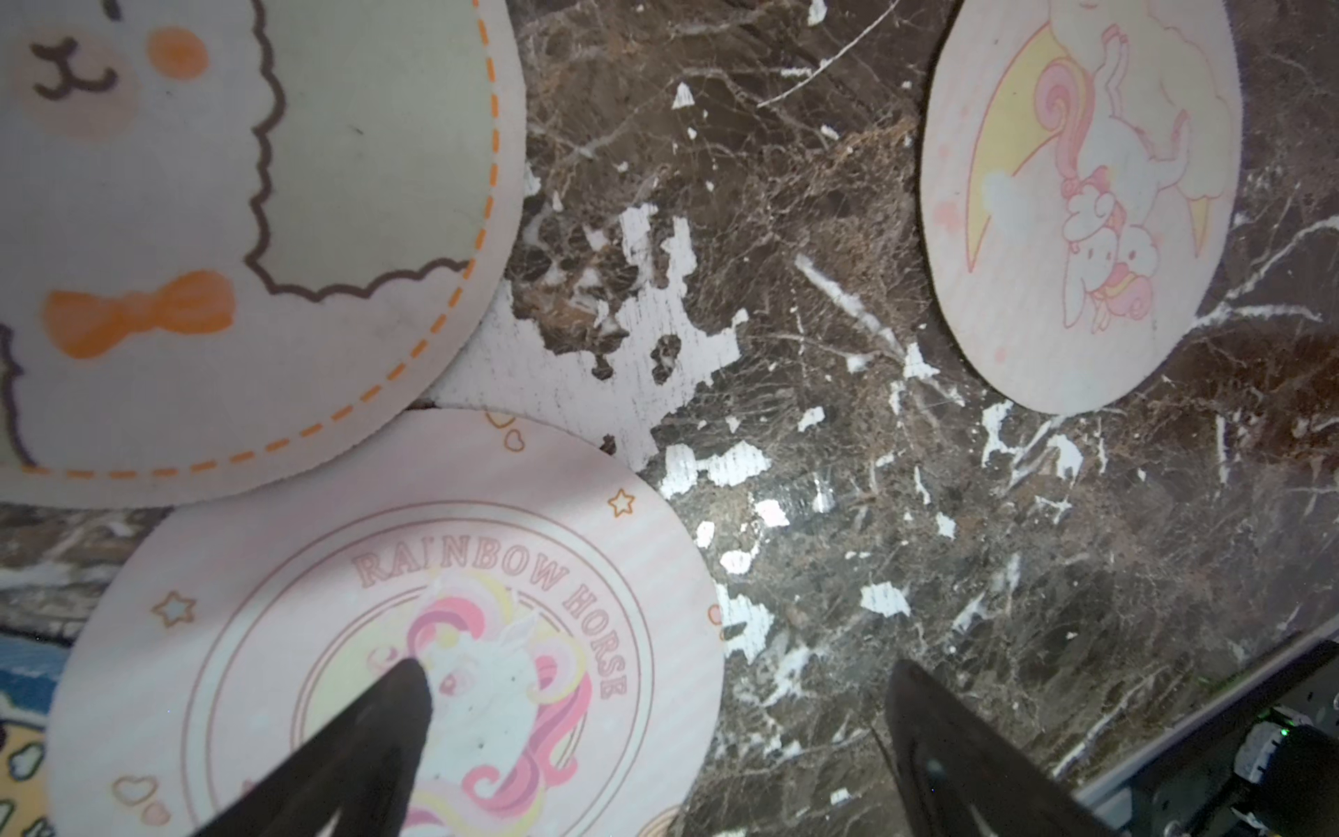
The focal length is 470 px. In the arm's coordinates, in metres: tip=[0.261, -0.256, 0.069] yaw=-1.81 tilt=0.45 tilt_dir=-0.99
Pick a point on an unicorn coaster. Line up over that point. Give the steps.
Unicorn coaster: pixel (291, 580)
Where the gripper would land: (602, 560)
Error right in the image ≈ -0.084 m
Error up in the image ≈ 0.005 m, after correcting for the viewing angle (in raw pixels, the point is below the landing spot)
Image right, in the arm's axes = (cos(yaw), sin(yaw)) = (cos(-1.81), sin(-1.81)) = (-0.237, -0.972)
Image up, in the arm's axes = (-sin(yaw), cos(yaw)) = (0.972, -0.237)
Move = error right × image right + error up × image up = -0.084 × (-0.237, -0.972) + 0.005 × (0.972, -0.237) = (0.025, 0.080) m
Goal = tip + move = (0.261, -0.256) + (0.025, 0.080) = (0.286, -0.176) m
Length of the move = √(0.025² + 0.080²) = 0.084 m
Lined up before the move (within 0.02 m)? 0.084 ≥ 0.02, so no
